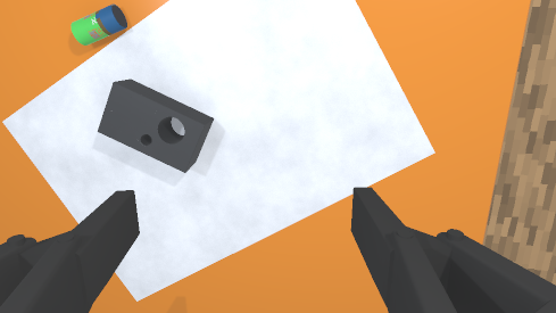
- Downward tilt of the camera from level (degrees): 73
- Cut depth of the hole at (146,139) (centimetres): 2.1
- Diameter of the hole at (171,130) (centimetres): 2.9
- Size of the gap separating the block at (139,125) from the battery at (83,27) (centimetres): 4.8
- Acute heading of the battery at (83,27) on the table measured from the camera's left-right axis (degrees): 20
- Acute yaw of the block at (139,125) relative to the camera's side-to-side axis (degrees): 25
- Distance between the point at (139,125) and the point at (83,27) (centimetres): 11.4
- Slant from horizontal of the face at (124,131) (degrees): 0
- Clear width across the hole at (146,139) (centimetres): 1.2
